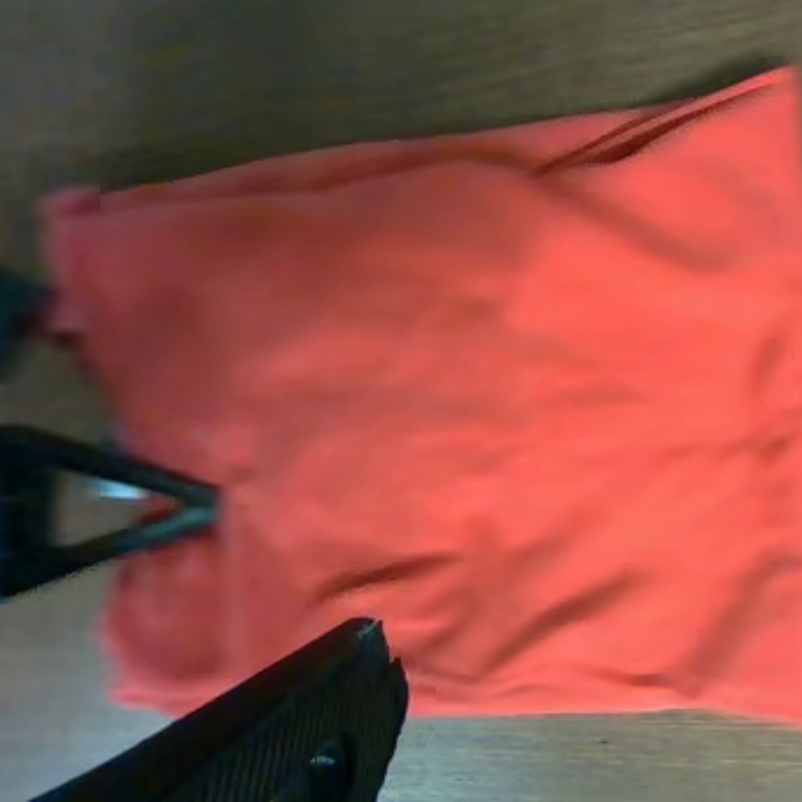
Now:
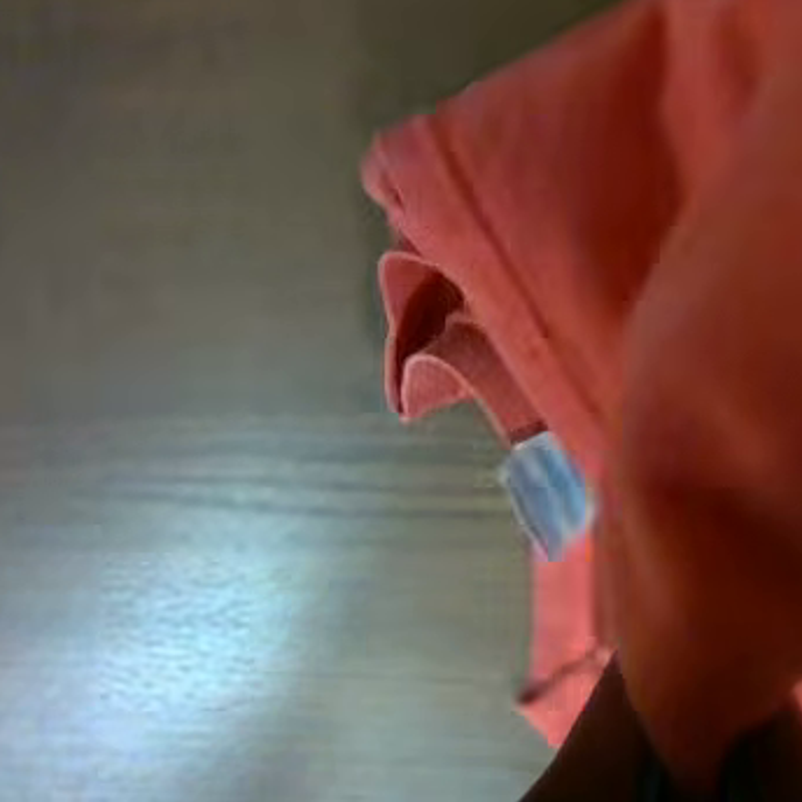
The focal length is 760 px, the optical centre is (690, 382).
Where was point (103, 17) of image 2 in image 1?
[237, 167]
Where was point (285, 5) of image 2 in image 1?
[345, 151]
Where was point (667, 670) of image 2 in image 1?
on the gripper
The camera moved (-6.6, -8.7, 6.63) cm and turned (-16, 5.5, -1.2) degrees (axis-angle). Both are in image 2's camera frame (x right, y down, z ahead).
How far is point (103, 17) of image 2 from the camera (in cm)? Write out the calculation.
In image 1: (237, 167)
Lens distortion: small
Without the rotation = (237, 167) rotated by (16, -5.5, 1.2) degrees = (65, -129)
Disparity in y = -129 − 17 = -146 px
Pixels from centre = -129 − 382 = -511 px
Depth = (focal length × move down − pixels from centre × move ahead) / disparity = (760 × (-8.7) − (-511) × 6.63) / (-146) = (-6612 − (-3387.93)) / (-146) = -3224.07 / (-146) = 22.1 cm
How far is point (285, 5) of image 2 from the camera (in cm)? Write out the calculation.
In image 1: (345, 151)
Lens distortion: small
Without the rotation = (345, 151) rotated by (16, -5.5, 1.2) degrees = (201, -142)
Disparity in y = -142 − 5 = -147 px
Pixels from centre = -142 − 382 = -524 px
Depth = (focal length × move down − pixels from centre × move ahead) / disparity = (760 × (-8.7) − (-524) × 6.63) / (-147) = (-6612 − (-3474.12)) / (-147) = -3137.88 / (-147) = 21.3 cm
